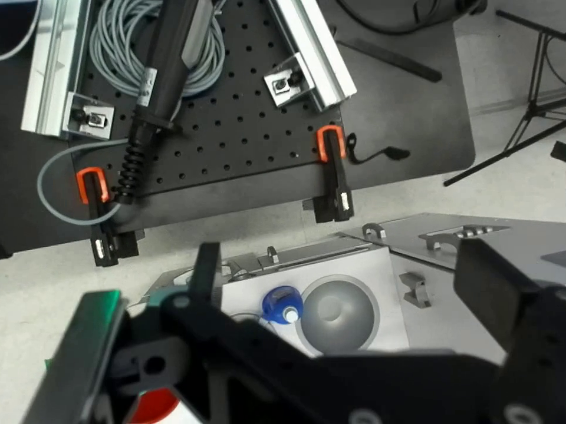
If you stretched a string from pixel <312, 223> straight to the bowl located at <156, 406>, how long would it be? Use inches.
27.0 in
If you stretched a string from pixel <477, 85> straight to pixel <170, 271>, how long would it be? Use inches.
41.9 in
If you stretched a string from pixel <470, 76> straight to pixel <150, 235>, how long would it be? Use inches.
41.6 in
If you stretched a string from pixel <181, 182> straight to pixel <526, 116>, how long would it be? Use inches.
47.8 in
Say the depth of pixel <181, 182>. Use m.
0.478 m
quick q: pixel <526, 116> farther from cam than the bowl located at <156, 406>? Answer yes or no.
yes
